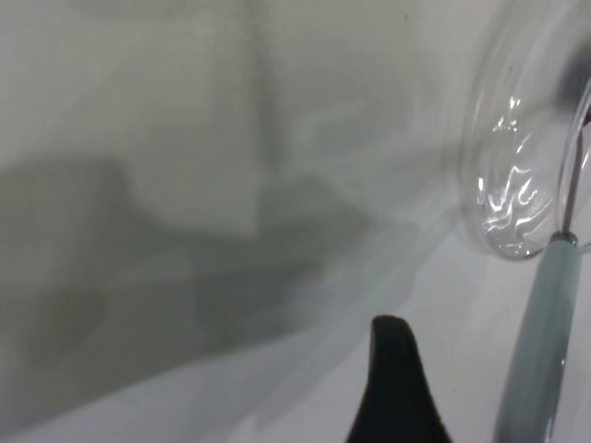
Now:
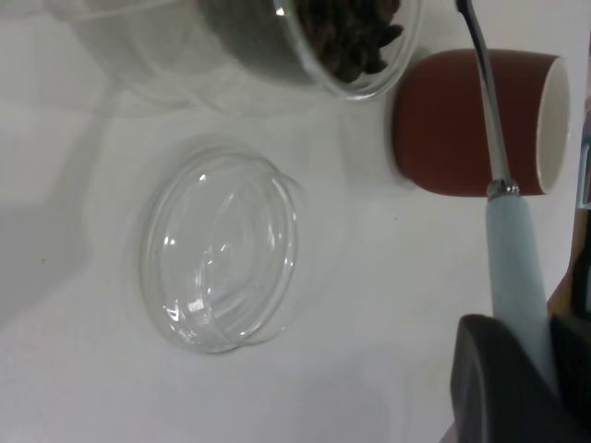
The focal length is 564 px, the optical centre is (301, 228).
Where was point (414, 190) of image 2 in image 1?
out of view
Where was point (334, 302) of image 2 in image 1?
out of view
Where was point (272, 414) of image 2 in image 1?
[510, 350]
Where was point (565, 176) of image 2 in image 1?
out of view
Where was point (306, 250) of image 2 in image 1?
out of view
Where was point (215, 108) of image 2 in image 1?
out of view
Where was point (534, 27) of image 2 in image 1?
out of view
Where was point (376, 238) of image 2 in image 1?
out of view
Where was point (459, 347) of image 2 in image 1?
on the gripper
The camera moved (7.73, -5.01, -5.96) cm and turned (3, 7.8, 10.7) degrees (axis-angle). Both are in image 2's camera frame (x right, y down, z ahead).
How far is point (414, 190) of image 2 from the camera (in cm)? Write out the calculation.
Same point in image 1: out of view, so can't triangulate
Depth by eye ≈ 39.7 cm
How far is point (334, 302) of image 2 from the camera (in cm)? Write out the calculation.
Same point in image 1: out of view, so can't triangulate
Depth by eye ≈ 33.3 cm
